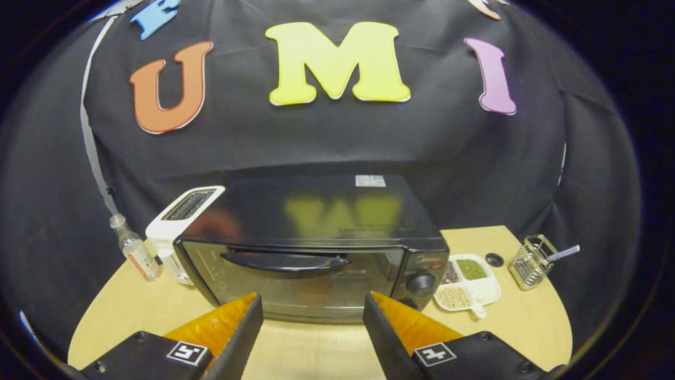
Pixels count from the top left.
how far is it the surface at (451, 335) to the counter at (311, 366)
a: 10.4 inches
b: 20.1 inches

a

What distance separates the surface at (408, 83) from the camera?
a: 11.9 inches
b: 19.3 inches

b

How far off is the toaster oven at (311, 236) from whoever took this picture?
a: 5.2 inches
b: 9.0 inches

b

What's the straight distance from the toaster oven at (311, 236) over to the surface at (380, 281)?
a: 4.0 inches
b: 2.6 inches
c: 1.2 inches
d: 1.7 inches

a

